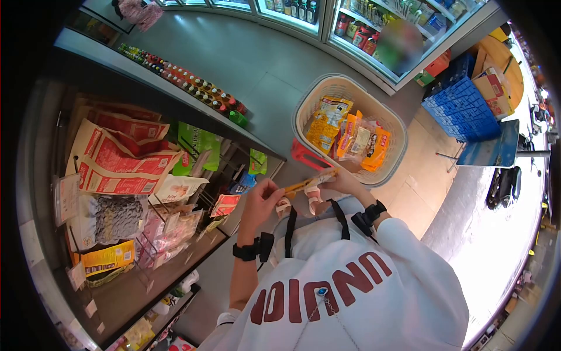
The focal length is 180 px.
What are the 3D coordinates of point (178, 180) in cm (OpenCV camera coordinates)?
(-31.3, -0.8, 43.7)

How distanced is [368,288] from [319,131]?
597 millimetres

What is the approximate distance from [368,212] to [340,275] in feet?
0.735

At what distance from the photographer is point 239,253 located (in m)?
0.347

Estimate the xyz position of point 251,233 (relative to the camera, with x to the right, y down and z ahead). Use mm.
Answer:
(-80, 104, 359)

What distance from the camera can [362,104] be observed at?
2.085ft

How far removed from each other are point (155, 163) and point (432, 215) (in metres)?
2.184

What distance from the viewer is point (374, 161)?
0.682 meters

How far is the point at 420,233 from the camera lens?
151.7 centimetres

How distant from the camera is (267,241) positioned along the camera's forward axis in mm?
403

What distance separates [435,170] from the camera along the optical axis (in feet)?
4.578

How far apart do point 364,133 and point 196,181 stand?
23.94 inches

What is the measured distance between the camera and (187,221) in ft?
1.806

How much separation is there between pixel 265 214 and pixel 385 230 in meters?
0.254

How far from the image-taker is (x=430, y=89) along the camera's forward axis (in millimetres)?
1105

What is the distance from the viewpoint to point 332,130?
0.628 metres

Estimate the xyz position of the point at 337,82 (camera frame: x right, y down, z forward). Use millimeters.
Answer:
(177, -383, 584)
